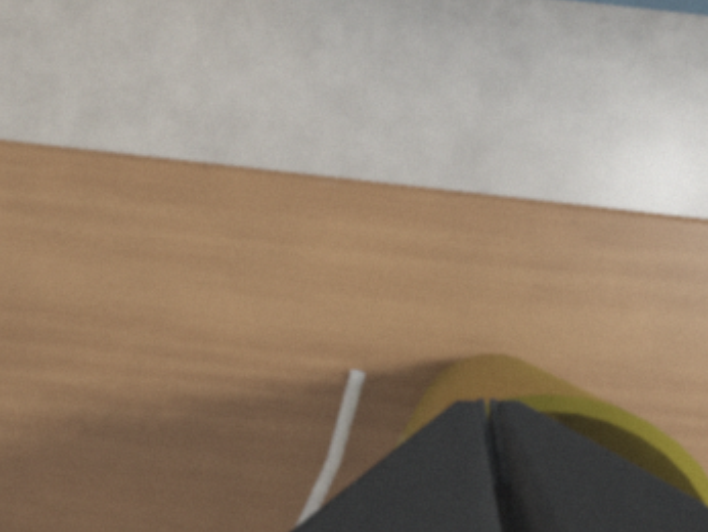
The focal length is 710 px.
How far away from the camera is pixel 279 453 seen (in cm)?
24.1

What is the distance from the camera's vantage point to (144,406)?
24.6 cm

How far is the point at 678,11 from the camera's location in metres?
1.031

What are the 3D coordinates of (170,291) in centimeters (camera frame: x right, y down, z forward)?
(-6.0, 1.0, 24.3)

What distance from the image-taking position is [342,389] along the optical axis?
23.8 cm

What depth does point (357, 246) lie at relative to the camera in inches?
9.27

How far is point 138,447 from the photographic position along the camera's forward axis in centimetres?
24.6

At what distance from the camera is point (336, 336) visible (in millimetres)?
237

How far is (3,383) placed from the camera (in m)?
0.251

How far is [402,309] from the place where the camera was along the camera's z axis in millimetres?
234
